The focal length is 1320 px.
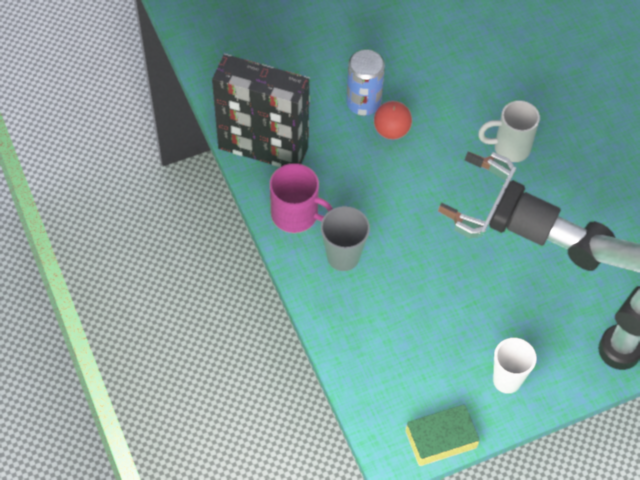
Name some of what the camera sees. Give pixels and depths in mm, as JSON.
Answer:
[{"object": "cup", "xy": [344, 234], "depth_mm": 2313}]

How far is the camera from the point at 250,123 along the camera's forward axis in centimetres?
232.3

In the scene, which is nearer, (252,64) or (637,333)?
(637,333)

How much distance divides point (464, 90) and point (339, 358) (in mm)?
611

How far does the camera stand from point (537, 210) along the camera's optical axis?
2.136 m

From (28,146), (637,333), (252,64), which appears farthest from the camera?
(28,146)

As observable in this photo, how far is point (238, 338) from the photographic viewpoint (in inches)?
115.99

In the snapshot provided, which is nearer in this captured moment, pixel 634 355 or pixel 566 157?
pixel 634 355

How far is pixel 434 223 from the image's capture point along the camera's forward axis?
2.360 meters

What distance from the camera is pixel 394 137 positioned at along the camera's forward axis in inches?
95.22

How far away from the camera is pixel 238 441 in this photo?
9.268 ft

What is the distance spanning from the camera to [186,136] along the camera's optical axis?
10.185 feet

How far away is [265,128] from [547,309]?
58.4 centimetres

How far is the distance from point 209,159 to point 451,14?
0.824m

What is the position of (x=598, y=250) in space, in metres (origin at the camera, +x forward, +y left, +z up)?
(2.101, -0.444, -0.017)

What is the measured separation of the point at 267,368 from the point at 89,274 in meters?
0.473

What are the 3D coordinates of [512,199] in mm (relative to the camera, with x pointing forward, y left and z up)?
(2153, -315, 66)

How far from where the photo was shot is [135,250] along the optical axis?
3.054 m
